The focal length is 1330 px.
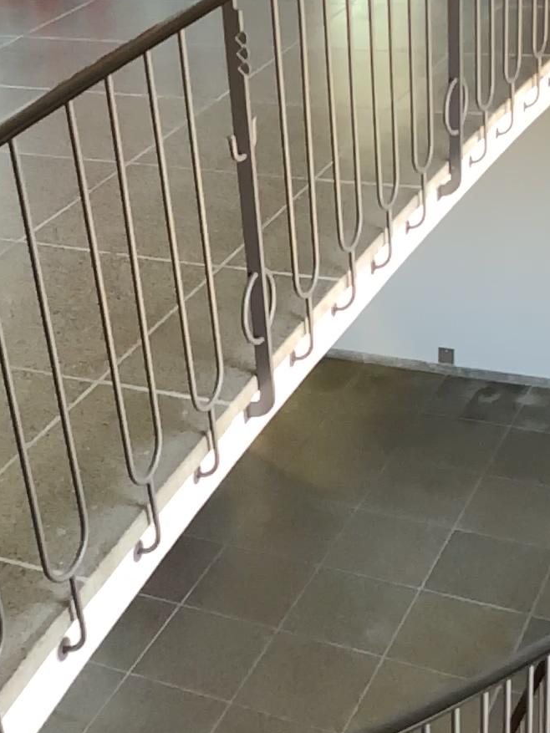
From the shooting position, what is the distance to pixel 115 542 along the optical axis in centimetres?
266

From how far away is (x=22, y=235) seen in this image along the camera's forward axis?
2.24 meters

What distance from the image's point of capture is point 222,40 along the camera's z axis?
2.74 metres

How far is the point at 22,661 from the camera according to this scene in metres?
2.38

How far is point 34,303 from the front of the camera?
7.17 ft

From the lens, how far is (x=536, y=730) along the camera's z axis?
3266mm
